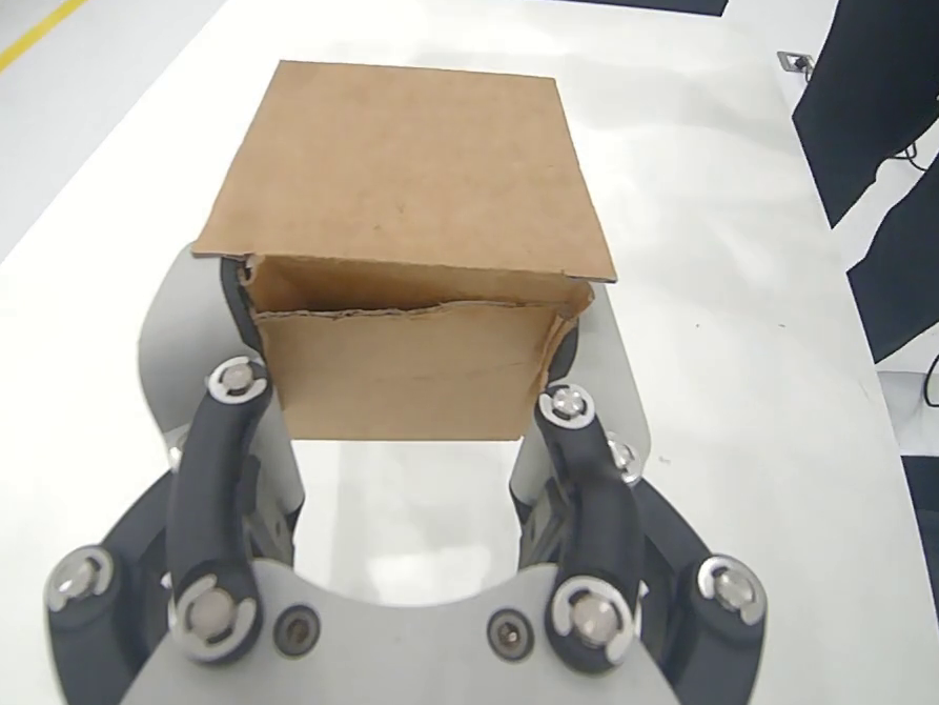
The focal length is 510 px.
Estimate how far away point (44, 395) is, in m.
0.305
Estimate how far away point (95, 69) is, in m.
1.722
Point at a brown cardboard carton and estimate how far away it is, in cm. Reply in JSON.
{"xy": [401, 172], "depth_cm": 11.4}
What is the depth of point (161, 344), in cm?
8.9
